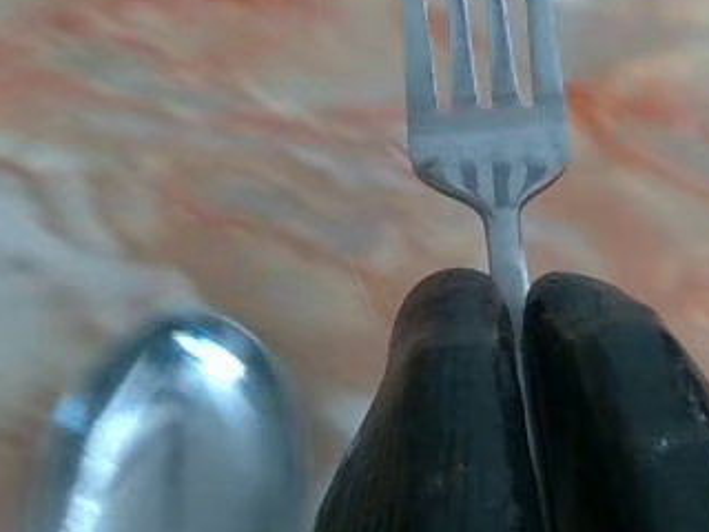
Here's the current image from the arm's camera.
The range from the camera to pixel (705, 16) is 261 mm.
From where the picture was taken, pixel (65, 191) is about 207 mm away.
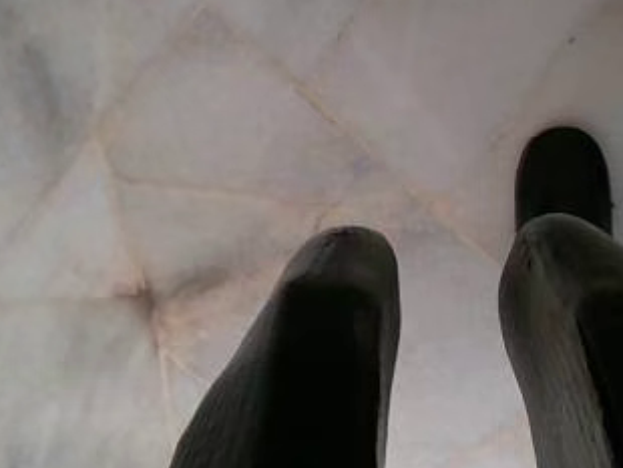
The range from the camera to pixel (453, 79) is 658 mm.
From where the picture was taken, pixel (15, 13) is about 744 mm away.
